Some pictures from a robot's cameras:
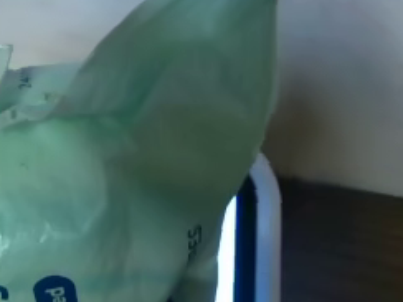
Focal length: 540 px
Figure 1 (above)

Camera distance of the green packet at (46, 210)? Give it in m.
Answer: 0.063
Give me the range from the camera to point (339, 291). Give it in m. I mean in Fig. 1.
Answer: 0.244
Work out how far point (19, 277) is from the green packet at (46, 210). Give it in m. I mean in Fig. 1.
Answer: 0.009
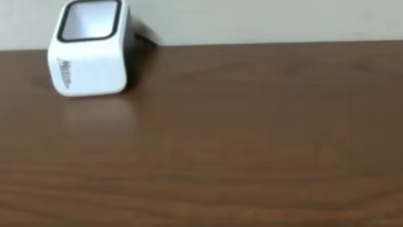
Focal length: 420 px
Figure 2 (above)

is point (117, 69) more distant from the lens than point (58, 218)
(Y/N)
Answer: Y
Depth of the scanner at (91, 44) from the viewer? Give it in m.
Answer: 0.477
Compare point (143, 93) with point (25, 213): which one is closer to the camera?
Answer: point (25, 213)
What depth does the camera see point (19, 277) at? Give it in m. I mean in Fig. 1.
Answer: 0.061
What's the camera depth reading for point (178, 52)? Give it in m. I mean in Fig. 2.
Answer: 0.607
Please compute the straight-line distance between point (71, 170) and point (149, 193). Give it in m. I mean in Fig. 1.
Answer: 0.012
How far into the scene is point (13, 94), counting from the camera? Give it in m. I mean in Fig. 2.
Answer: 0.543
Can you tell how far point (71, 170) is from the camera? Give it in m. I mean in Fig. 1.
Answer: 0.065
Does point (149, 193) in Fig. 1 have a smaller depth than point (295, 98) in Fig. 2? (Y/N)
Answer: Y
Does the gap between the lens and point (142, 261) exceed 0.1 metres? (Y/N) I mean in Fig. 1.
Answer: N
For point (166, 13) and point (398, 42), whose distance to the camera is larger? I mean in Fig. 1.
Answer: point (398, 42)
